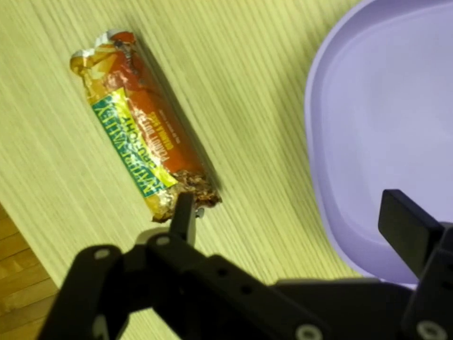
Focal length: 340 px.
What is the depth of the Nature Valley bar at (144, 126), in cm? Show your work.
Actual size: about 4.2 cm
Endpoints: (112, 144), (172, 112)
Apparent size = sqrt((172 - 112)^2 + (144 - 112)^2) = 68 px
Depth = focal length * actual size / apparent size = 340 * 4.2 / 68 = 21.0 cm
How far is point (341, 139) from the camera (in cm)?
22.7
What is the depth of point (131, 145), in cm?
21.1
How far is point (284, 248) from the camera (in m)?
0.250
